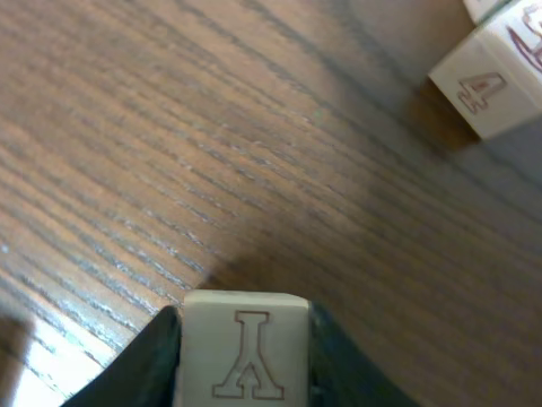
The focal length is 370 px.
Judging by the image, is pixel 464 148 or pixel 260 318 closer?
pixel 260 318

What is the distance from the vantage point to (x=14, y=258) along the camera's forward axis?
0.352 feet

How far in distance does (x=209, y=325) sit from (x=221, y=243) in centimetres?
3.9

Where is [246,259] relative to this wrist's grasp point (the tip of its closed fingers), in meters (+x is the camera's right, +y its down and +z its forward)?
(0.001, -0.016, 0.023)

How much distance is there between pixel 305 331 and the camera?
8.5 cm

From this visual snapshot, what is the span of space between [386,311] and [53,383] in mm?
106

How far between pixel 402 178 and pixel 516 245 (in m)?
0.045

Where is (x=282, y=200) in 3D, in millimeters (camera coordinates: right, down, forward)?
(4, -1, 123)

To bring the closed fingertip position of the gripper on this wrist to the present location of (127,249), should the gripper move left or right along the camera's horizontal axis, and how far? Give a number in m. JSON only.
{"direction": "left", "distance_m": 0.036}

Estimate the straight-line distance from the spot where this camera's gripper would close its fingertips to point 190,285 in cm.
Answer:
2.7

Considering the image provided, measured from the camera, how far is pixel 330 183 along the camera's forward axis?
0.126 metres

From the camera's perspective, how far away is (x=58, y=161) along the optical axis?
4.49 inches

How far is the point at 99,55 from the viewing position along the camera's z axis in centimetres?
12.2

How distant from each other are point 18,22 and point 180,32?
0.187ft

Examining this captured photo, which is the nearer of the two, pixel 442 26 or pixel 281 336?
pixel 281 336

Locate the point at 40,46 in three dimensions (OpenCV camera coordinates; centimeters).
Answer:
(-8.0, -5.5, 11.9)

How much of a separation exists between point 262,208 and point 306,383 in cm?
5.6

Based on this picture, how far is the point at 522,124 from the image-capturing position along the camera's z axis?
0.140 m

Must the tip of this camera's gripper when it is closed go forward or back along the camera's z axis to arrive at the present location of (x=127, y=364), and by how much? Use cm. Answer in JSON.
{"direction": "back", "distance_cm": 3.0}

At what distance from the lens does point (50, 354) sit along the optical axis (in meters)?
0.105

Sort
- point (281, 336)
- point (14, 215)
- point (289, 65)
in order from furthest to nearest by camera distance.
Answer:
point (289, 65) → point (14, 215) → point (281, 336)

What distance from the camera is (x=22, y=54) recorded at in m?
0.118

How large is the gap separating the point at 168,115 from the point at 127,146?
0.017 m

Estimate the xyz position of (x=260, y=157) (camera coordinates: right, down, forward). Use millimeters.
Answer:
(-4, -15, 124)

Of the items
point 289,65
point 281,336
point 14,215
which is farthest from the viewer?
point 289,65

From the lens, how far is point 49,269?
0.108m

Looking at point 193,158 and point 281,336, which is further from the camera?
point 193,158
